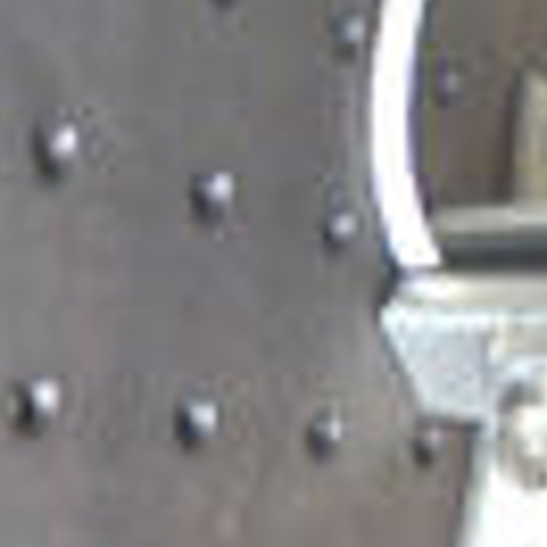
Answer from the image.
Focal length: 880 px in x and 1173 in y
what depth is the point at (x=426, y=4) at
Tell me briefly.
Close to 15.5 cm.

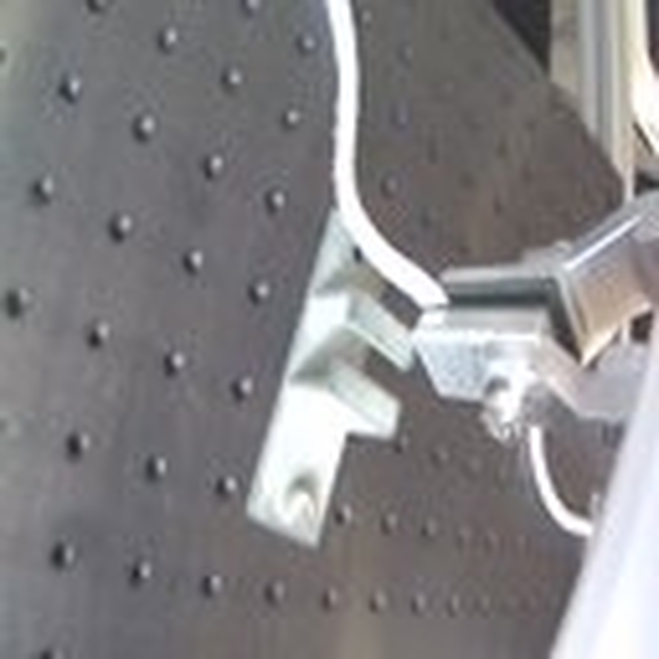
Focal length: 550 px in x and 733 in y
what depth is the point at (x=43, y=213) at
Tell me briefly.
Close to 13.8 cm.

